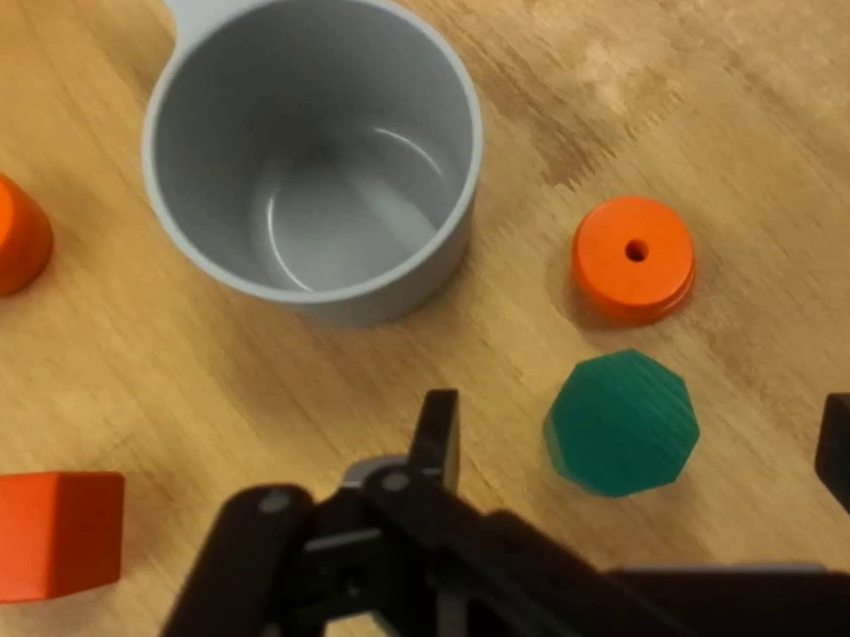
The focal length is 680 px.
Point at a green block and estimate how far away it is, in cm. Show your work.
Location: (621, 432)
Opposite edges: (560, 390), (685, 462)
Size in pixels = √((685 - 560)² + (462 - 390)²) = 144 px
Real size ≈ 3.7 cm
Depth = focal length × real size / size in pixels = 680 × 3.7 / 144 = 17.5 cm
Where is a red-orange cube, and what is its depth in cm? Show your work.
Location: (34, 550)
Opposite edges: (28, 473), (37, 599)
Size in pixels = √((37 - 28)² + (599 - 473)²) = 126 px
Real size ≈ 3.2 cm
Depth = focal length × real size / size in pixels = 680 × 3.2 / 126 = 17.3 cm
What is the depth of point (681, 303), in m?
0.220
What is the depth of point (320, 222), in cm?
22.5
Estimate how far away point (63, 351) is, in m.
0.218
